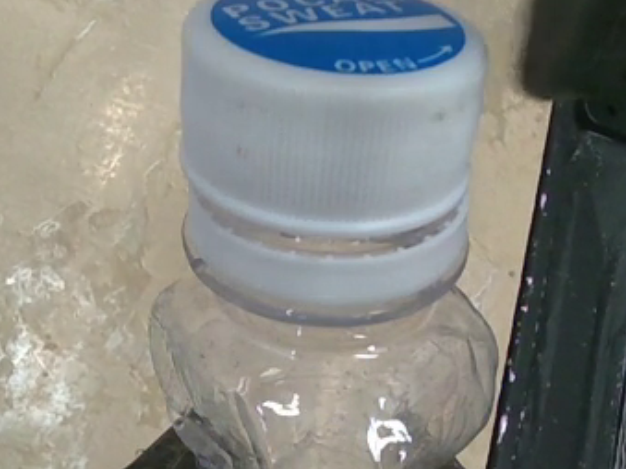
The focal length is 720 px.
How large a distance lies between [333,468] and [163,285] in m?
0.24

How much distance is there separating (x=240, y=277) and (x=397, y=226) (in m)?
0.02

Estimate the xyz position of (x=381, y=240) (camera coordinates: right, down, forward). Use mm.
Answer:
(6, 1, 68)

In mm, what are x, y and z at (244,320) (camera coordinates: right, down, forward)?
(-7, 9, 76)

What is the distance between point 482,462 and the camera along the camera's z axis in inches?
12.65

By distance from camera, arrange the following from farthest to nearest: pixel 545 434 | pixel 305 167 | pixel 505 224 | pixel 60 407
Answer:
pixel 505 224, pixel 545 434, pixel 60 407, pixel 305 167

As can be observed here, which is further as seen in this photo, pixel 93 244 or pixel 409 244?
pixel 93 244

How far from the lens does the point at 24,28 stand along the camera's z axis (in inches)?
12.75

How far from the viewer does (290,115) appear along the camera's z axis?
61 millimetres

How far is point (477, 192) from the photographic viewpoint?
354 millimetres

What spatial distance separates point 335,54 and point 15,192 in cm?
27.3

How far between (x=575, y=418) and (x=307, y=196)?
0.31 m

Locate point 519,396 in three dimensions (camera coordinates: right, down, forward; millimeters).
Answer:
(98, 76, 330)

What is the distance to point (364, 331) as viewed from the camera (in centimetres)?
7.5

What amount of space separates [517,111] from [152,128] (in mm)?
182

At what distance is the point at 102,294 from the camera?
0.996 feet

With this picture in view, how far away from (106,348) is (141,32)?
0.14m

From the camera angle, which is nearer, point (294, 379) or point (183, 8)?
point (294, 379)

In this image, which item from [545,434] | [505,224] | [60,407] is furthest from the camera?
[505,224]

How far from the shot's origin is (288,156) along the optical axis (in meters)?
0.06

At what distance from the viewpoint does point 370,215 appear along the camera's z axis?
6.6 cm

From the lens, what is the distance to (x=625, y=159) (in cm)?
37.2
